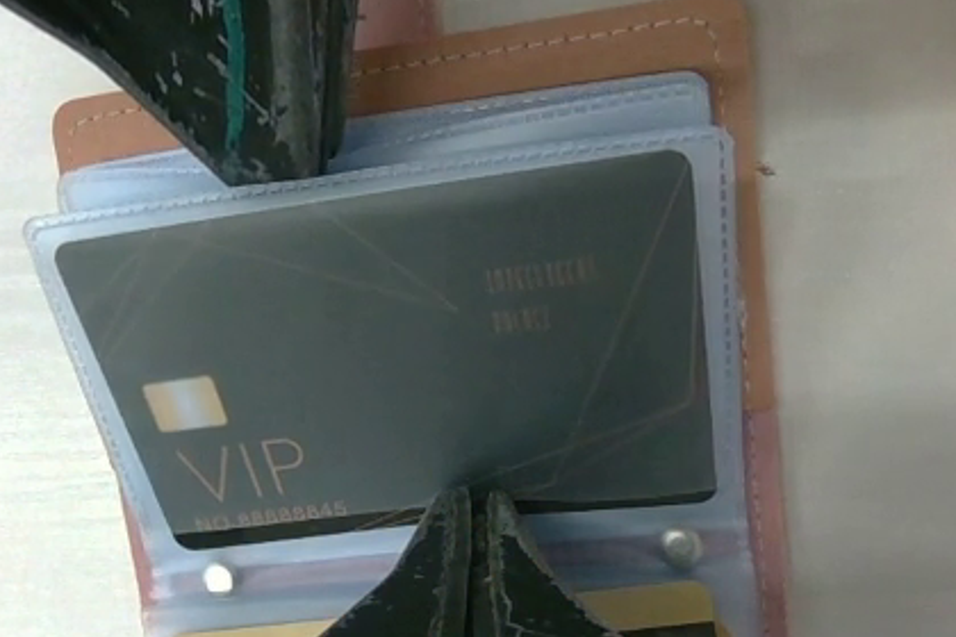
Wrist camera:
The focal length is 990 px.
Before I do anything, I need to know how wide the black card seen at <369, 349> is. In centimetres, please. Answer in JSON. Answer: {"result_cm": 4.9}
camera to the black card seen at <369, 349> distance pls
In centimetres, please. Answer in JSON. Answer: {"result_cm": 14.2}
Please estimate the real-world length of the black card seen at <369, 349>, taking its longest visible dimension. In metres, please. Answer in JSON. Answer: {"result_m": 0.087}
